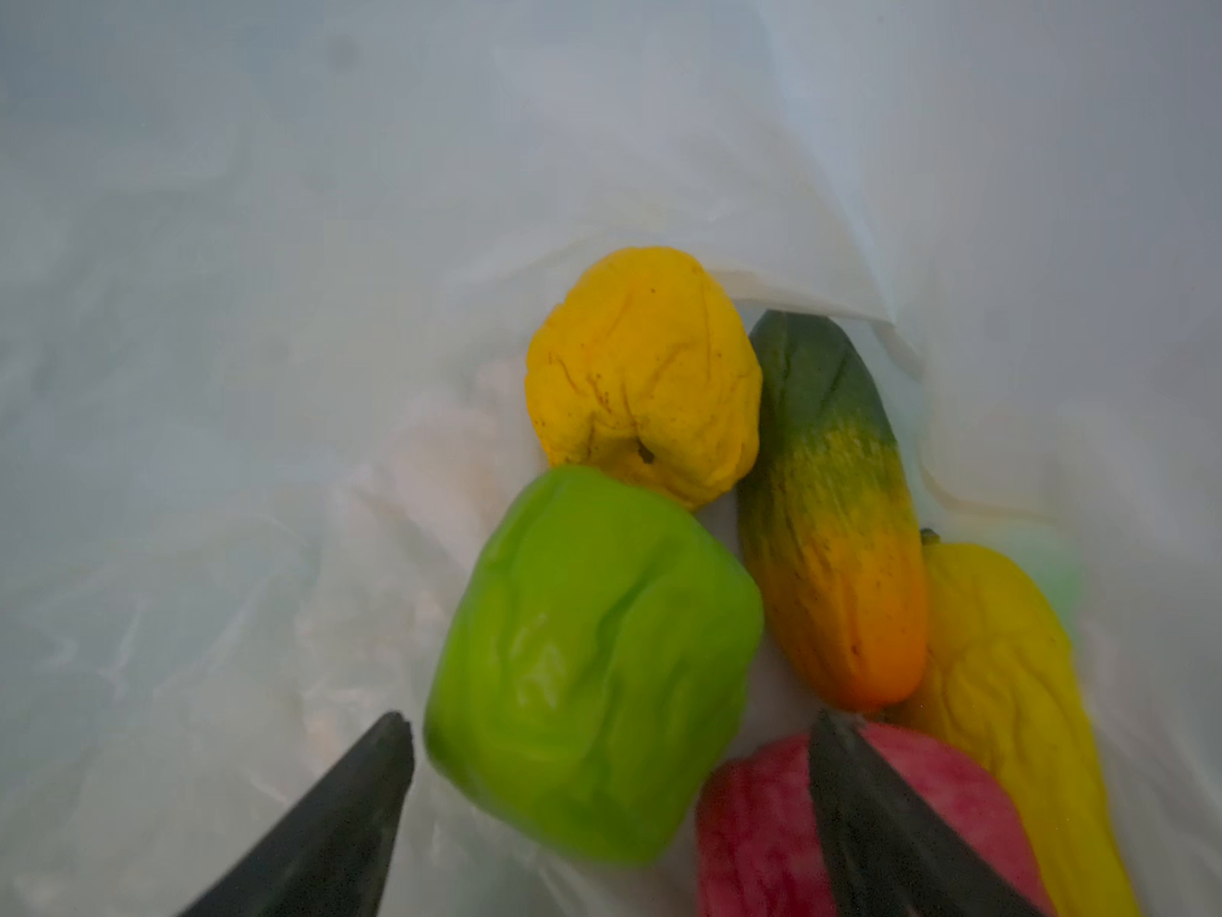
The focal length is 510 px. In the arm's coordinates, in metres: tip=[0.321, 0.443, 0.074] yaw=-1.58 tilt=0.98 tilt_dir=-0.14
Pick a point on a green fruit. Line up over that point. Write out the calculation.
Green fruit: at (589, 659)
Spot straight below the gripper: (602, 736)
Offset right in the image ≈ -0.004 m
Offset up in the image ≈ 0.011 m
Image right, in the arm's axes = (cos(yaw), sin(yaw)) = (cos(-1.58), sin(-1.58)) = (-0.009, -1.000)
Image up, in the arm's axes = (-sin(yaw), cos(yaw)) = (1.000, -0.009)
Move = offset right × image right + offset up × image up = -0.004 × (-0.009, -1.000) + 0.011 × (1.000, -0.009) = (0.011, 0.004) m
Target = tip + move = (0.321, 0.443) + (0.011, 0.004) = (0.332, 0.447) m
Distance to move = √(0.011² + 0.004²) = 0.012 m
Lined up before the move (within 0.02 m)? 0.012 < 0.02, so yes
